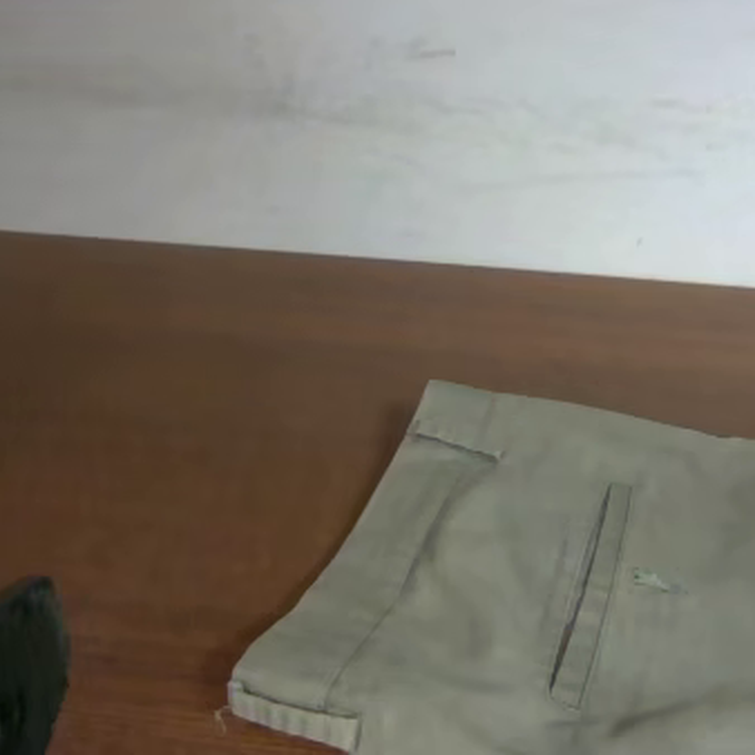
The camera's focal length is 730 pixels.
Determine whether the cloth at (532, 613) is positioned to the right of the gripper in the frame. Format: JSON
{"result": true}
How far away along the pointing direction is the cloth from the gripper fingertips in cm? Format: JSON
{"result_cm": 15.6}
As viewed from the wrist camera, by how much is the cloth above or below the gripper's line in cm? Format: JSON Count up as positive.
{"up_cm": -16.0}
